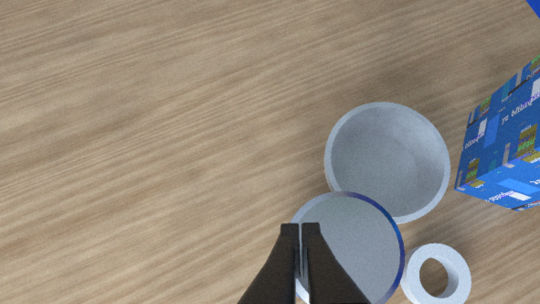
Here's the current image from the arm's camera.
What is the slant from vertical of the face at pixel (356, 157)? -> 90°
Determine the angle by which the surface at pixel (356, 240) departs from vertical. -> 90°
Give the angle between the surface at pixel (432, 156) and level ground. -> 81°
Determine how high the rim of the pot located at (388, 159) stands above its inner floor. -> 37 millimeters
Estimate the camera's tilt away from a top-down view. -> 19°
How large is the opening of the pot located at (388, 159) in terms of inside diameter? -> 92 millimeters
